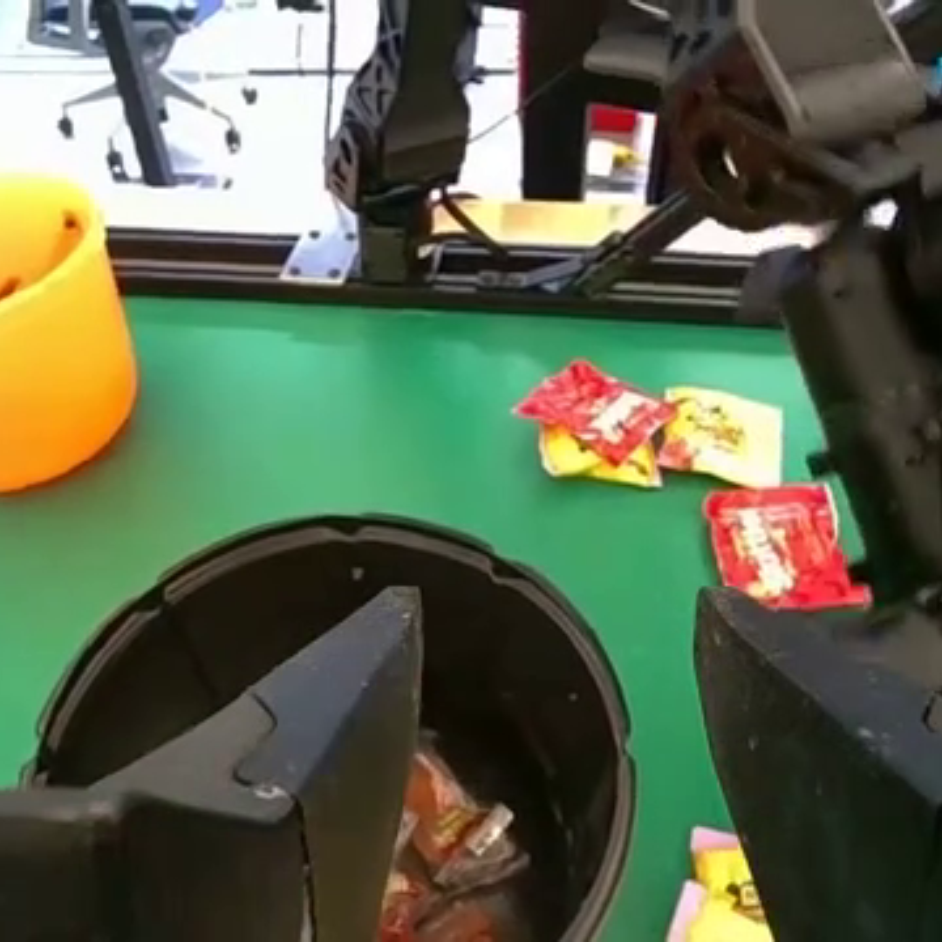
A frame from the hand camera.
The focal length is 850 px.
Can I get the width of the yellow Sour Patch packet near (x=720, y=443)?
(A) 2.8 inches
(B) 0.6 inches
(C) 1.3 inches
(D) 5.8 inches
A
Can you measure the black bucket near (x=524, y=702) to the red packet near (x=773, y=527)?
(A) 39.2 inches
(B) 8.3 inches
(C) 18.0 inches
B
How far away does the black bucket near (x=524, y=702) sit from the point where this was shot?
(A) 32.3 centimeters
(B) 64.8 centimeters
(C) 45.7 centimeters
A
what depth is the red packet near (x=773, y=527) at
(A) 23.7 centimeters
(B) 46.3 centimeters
B
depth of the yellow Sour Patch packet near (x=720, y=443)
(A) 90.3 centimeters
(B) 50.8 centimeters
B
